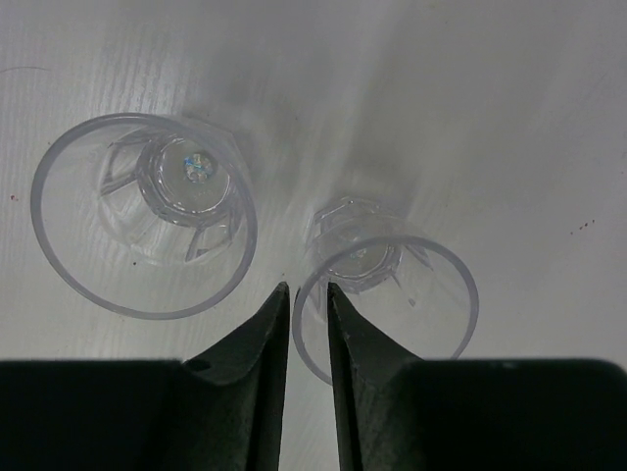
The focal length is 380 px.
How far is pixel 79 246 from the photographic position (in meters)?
0.185

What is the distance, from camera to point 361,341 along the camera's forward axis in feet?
0.287

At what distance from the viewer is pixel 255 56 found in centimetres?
15.9

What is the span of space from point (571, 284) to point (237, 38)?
0.216 meters

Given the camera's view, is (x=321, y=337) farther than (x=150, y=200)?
Yes

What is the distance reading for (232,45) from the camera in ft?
0.514

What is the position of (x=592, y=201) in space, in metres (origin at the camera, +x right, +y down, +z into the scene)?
(0.145, -0.018, 0.196)

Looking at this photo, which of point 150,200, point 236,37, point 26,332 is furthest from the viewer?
point 26,332

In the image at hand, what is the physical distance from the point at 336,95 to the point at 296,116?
0.020m

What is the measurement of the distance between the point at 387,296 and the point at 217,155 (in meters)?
0.114

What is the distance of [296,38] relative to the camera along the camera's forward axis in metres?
0.157

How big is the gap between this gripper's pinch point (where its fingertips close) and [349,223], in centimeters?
5.3

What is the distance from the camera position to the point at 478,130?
0.178 metres

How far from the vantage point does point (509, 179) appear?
0.618 feet

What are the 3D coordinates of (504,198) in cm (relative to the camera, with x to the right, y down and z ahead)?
(9.7, -1.9, 19.2)

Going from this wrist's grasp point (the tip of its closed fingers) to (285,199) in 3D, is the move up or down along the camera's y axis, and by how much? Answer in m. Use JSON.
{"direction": "up", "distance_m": 0.038}

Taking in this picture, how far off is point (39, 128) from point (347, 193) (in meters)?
0.138

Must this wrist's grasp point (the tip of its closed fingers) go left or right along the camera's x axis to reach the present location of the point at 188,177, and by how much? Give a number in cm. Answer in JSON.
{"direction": "left", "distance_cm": 5.5}

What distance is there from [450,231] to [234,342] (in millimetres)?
143

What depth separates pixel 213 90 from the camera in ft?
0.533

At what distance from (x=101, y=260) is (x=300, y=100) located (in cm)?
12.4

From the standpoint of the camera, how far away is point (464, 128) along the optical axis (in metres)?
0.177

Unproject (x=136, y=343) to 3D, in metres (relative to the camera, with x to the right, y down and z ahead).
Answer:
(-0.096, 0.059, 0.208)

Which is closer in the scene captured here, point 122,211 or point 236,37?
point 236,37

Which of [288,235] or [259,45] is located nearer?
[259,45]

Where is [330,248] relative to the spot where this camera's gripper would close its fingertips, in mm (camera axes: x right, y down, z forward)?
(11, -15, 45)

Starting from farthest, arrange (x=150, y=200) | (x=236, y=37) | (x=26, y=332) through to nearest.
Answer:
(x=26, y=332), (x=150, y=200), (x=236, y=37)
